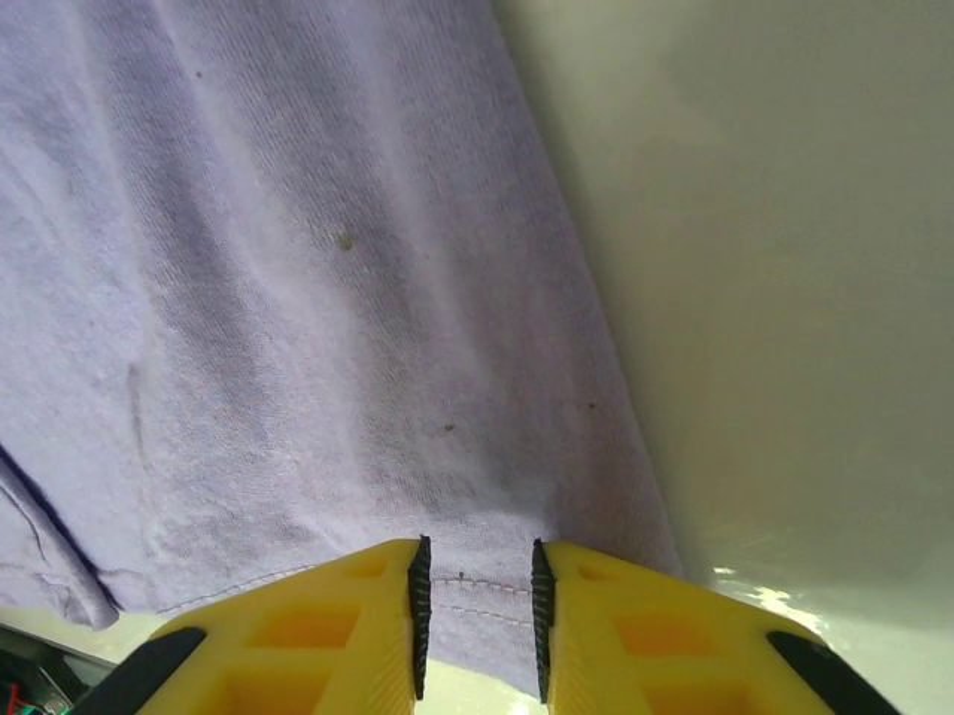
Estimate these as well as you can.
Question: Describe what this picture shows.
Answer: A yellow gripper with dark-edged fingers is positioned above a pale purple garment or cloth lying on a light, shiny surface.

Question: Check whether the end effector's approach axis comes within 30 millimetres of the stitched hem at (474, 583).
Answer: yes

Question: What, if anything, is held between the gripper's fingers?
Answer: Nothing clearly held

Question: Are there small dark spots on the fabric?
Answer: Yes, a few small dark spots are visible on the fabric.

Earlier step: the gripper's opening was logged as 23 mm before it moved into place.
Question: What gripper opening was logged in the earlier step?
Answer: 23 mm

